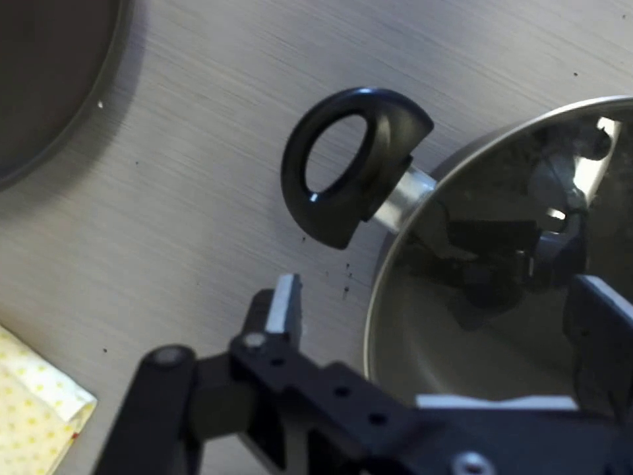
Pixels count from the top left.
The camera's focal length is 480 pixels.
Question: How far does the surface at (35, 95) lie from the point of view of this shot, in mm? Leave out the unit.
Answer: 351

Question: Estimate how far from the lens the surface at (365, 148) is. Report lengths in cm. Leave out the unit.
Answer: 23.3

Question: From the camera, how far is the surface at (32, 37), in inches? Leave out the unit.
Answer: 13.6

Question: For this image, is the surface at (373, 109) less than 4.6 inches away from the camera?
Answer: Nope

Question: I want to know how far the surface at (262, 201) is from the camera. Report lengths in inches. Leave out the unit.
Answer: 13.9

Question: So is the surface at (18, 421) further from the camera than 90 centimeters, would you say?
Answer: Nope

